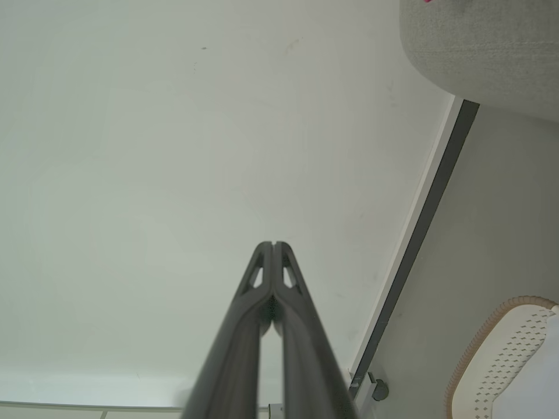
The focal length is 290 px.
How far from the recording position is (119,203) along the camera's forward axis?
677 mm

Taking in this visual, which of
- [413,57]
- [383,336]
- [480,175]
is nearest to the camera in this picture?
[413,57]

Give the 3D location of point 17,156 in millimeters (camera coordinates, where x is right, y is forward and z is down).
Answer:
(-578, 612, -118)

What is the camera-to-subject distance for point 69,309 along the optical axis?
800 mm

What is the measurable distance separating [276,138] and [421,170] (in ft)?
1.160

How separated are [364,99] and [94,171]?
2.016ft

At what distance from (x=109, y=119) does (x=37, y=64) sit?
156mm

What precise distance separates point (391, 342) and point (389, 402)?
19.3 centimetres

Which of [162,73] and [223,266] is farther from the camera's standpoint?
[223,266]

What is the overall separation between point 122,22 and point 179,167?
0.923ft

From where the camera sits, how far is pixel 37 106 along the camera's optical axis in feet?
1.889

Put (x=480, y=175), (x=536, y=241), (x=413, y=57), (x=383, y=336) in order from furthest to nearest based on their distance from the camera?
(x=383, y=336) > (x=480, y=175) > (x=536, y=241) > (x=413, y=57)

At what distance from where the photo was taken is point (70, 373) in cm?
91.6

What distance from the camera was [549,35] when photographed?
17.6cm

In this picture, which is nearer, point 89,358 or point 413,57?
point 413,57

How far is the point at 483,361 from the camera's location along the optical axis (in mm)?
397

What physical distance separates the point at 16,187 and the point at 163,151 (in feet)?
1.199

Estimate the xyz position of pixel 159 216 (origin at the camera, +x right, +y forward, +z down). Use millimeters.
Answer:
(-297, 699, 19)

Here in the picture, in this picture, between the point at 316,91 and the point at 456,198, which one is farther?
the point at 456,198

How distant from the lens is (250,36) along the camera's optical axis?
55.3 centimetres

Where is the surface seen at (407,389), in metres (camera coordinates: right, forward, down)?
(0.381, 0.789, 0.533)

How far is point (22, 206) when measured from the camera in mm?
659

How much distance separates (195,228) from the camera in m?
0.718
